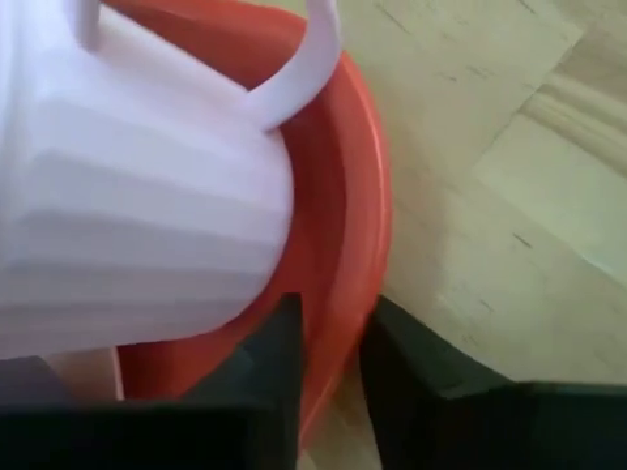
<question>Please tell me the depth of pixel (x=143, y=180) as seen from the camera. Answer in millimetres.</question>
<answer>72mm</answer>
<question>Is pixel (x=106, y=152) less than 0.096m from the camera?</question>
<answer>Yep</answer>
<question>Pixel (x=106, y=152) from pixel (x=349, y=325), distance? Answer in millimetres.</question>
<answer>59mm</answer>
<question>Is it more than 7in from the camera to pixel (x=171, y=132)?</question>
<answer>Nope</answer>
